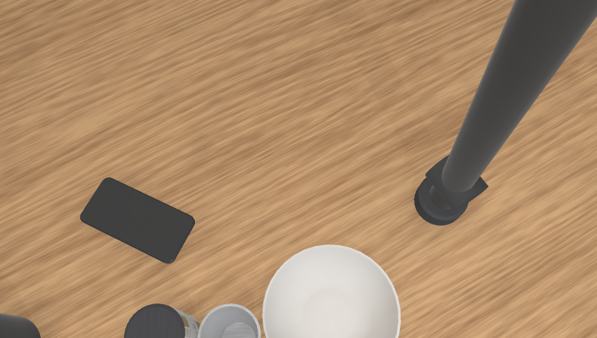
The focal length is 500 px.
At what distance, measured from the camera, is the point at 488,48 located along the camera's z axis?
0.815 meters

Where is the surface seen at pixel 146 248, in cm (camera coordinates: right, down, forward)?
(-20.9, 10.9, 69.2)

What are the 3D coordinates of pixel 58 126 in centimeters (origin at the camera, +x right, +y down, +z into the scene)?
(-36.6, -6.5, 76.8)

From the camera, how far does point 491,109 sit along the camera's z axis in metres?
0.367

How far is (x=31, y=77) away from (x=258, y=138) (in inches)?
14.89

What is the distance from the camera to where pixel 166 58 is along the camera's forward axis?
811 mm

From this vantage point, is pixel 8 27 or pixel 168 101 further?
pixel 8 27

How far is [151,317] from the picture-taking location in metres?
0.549

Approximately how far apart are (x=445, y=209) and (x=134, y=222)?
428mm

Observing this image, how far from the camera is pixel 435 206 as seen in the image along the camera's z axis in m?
0.683

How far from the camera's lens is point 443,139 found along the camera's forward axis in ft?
2.486

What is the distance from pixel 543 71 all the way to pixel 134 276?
1.877 feet

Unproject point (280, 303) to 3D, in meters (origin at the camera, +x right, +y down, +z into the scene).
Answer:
(-0.023, 0.174, 0.653)

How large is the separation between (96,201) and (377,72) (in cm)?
46.4

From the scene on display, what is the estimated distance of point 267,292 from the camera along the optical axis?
0.632m

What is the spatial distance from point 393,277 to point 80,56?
1.950 feet

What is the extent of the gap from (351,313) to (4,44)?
2.274 feet

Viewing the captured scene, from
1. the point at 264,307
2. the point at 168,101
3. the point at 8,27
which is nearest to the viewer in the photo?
the point at 264,307

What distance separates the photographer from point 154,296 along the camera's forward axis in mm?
677

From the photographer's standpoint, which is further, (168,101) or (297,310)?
(168,101)

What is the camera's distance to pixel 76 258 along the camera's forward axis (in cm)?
69.5

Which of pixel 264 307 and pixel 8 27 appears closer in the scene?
pixel 264 307

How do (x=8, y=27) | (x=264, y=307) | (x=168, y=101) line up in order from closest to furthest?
(x=264, y=307)
(x=168, y=101)
(x=8, y=27)
